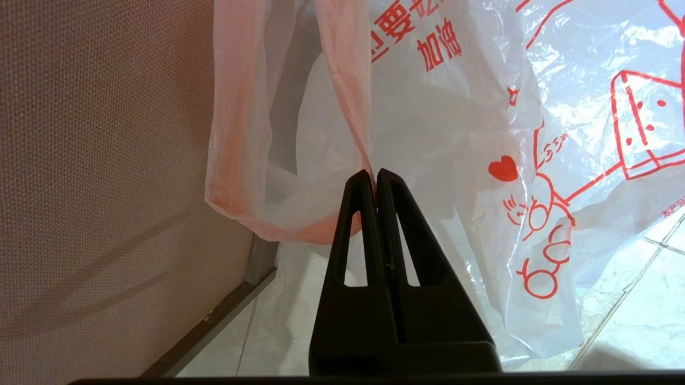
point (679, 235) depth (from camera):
26.0 cm
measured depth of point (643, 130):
22.1 cm
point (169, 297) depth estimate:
22.9 cm
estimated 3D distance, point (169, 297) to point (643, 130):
32.6 cm
